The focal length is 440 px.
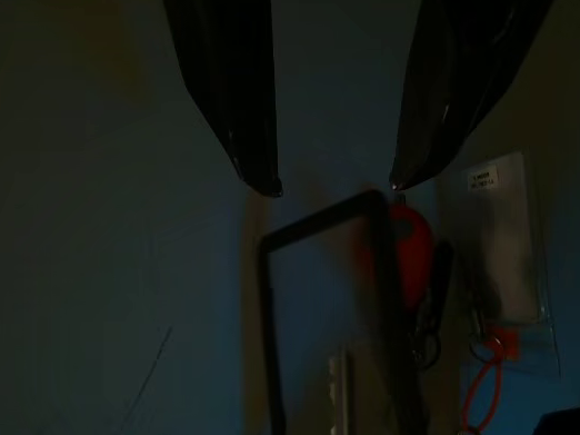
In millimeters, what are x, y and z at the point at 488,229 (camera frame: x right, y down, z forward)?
(118, 7, 257)

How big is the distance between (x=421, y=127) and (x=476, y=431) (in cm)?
24.4

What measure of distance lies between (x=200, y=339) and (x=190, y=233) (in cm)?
4.6

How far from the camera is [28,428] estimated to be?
0.486ft

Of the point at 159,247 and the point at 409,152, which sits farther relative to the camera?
the point at 159,247

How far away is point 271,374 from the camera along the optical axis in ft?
0.632

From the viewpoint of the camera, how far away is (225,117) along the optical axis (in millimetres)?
80

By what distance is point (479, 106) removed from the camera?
3.01 inches

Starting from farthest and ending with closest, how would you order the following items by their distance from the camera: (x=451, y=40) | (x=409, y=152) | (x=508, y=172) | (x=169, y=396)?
(x=508, y=172) > (x=169, y=396) > (x=409, y=152) > (x=451, y=40)

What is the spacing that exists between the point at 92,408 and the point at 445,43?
16.4 centimetres

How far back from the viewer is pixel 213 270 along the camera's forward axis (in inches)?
7.58

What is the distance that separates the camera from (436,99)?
0.265 feet

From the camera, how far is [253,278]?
20.0 cm

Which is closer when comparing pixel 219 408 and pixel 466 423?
pixel 219 408

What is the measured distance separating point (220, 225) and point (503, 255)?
0.536 ft

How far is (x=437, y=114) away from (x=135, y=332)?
14.2 cm

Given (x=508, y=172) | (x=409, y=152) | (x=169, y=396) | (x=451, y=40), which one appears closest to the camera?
(x=451, y=40)

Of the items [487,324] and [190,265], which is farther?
[487,324]

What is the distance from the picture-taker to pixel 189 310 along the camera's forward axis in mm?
184

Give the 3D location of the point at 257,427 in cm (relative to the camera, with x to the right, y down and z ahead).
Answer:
(-1.4, 9.0, 18.4)

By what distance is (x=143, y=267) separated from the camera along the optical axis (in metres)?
0.179

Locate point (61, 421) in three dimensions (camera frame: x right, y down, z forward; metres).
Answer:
(-0.081, 0.072, 0.153)

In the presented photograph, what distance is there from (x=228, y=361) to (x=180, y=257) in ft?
0.160
